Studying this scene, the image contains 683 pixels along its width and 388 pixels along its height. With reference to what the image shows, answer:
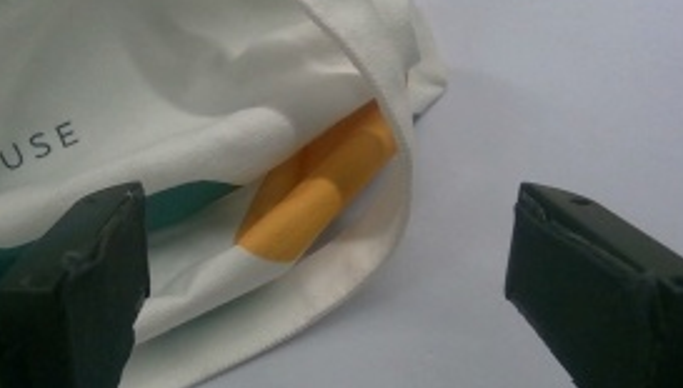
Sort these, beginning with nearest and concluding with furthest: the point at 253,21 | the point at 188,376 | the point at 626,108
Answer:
the point at 188,376
the point at 253,21
the point at 626,108

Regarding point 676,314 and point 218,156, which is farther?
point 218,156

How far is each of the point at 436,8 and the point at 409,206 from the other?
6.68 inches

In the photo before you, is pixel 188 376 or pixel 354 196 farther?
pixel 354 196

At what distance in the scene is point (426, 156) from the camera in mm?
234

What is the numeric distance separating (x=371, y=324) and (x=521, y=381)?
0.048 metres

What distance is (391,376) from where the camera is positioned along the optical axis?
173 millimetres

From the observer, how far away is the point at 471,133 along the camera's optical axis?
243 mm

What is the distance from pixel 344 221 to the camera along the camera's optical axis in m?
0.208

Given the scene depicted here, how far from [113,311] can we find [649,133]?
0.777 ft

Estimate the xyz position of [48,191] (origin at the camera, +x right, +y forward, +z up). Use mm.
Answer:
(-96, 169, 1)

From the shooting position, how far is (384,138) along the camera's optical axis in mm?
199

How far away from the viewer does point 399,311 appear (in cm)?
18.7

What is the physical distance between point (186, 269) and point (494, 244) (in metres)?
0.111

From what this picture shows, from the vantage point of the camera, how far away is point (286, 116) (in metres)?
0.185

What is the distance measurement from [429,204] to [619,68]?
0.421 feet

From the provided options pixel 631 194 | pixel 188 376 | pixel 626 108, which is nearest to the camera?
pixel 188 376

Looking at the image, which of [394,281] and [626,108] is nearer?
[394,281]

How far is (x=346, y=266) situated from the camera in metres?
0.195

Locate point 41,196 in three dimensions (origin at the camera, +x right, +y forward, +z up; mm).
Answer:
(-98, 168, -1)

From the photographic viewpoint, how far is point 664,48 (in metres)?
0.283

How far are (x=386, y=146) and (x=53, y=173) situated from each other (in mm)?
117

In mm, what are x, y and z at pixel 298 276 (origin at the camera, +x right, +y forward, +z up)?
(-15, 192, -29)
